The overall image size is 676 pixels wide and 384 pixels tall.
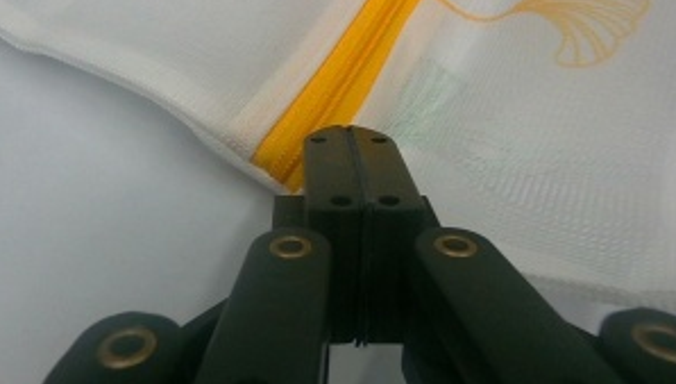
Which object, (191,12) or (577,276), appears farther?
(191,12)

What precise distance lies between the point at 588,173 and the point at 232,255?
0.082 m

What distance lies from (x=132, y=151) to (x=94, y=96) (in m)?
0.020

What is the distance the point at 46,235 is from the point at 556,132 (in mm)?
120

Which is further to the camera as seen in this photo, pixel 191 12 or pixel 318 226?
pixel 191 12

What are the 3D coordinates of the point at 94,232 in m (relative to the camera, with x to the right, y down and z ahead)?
(-0.055, 0.009, 0.107)

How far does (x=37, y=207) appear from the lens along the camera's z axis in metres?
0.109

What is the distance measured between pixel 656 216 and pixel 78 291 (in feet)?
0.413

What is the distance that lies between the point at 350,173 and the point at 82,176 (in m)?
0.069

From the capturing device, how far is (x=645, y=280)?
0.339ft

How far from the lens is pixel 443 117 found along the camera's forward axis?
0.118 metres

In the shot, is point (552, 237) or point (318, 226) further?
point (552, 237)

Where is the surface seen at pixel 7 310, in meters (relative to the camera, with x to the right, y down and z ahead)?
(-0.068, 0.024, 0.098)

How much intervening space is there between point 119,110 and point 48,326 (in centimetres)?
5.4

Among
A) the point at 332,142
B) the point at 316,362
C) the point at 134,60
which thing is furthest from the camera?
the point at 134,60

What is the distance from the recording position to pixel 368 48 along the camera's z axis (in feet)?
0.436

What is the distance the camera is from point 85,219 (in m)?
0.109

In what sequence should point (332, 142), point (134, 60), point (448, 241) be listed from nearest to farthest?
point (448, 241)
point (332, 142)
point (134, 60)

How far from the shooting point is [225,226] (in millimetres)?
111

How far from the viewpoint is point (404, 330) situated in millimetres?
78

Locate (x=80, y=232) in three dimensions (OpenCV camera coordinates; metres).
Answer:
(-0.058, 0.009, 0.107)

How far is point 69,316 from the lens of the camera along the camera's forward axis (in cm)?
9.9

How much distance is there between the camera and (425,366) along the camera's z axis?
7.2 centimetres
